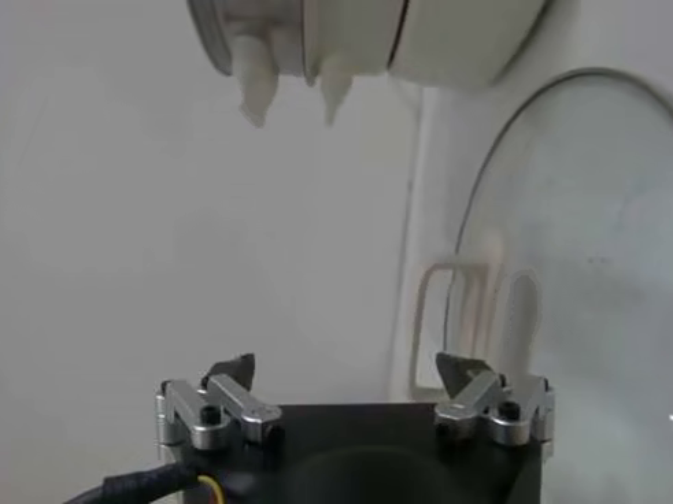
Is the spot at pixel x=576, y=141 nearer the camera than the spot at pixel x=415, y=149 is? Yes or no?
Yes.
Is the spot at pixel x=328, y=314 nearer the camera than the spot at pixel x=613, y=440 is? Yes or no?
No.
Is the spot at pixel x=246, y=32 nearer the camera than the spot at pixel x=111, y=214 is? Yes or no?
Yes.
What's the spatial distance between the spot at pixel x=576, y=141 and the spot at pixel x=111, y=214, in mm? Just the number.
625
